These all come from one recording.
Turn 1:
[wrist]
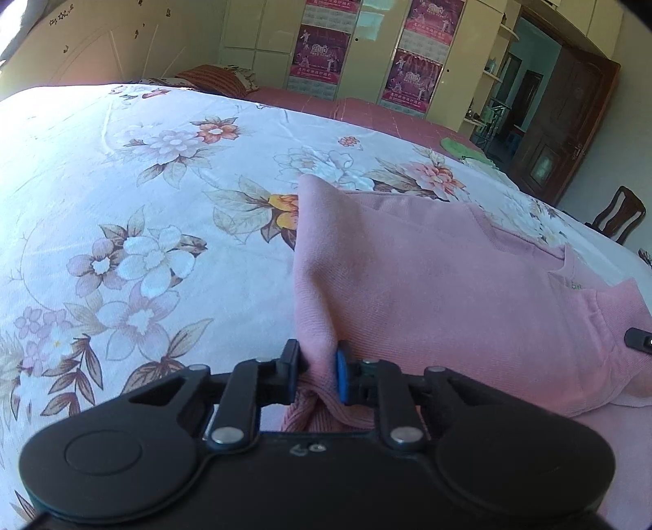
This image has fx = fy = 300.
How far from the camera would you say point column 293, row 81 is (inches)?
80.3
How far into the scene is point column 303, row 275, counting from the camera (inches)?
6.8
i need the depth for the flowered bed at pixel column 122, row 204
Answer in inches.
8.1
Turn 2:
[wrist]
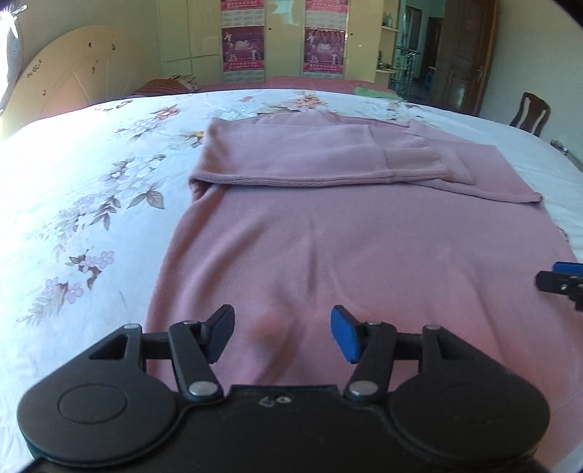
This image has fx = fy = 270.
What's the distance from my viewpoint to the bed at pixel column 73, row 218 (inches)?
9.8
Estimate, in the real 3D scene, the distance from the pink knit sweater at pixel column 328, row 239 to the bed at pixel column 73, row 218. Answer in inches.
11.4
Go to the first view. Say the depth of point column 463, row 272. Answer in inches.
8.8
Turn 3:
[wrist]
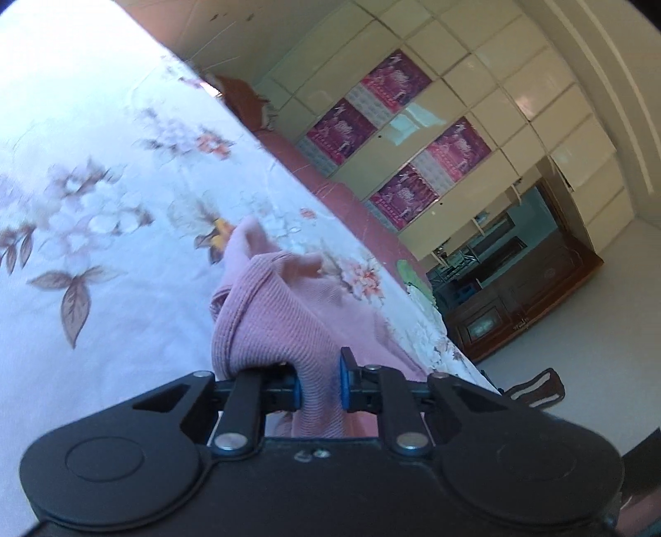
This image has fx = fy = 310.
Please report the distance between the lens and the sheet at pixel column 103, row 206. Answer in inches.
7.3
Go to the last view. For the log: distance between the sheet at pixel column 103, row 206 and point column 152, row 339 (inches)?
4.5
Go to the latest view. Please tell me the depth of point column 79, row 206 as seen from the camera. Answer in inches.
6.5
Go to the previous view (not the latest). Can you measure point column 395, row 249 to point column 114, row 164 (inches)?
15.3
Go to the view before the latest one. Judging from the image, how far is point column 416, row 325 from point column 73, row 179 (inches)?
18.2
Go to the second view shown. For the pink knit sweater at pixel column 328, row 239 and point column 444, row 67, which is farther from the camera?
point column 444, row 67
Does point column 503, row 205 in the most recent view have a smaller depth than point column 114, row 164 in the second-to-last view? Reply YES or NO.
NO
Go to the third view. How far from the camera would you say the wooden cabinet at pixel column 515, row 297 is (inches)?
114.7
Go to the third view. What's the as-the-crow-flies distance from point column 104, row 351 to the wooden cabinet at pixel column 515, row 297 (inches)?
141.0
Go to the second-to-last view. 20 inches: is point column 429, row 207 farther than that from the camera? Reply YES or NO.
NO
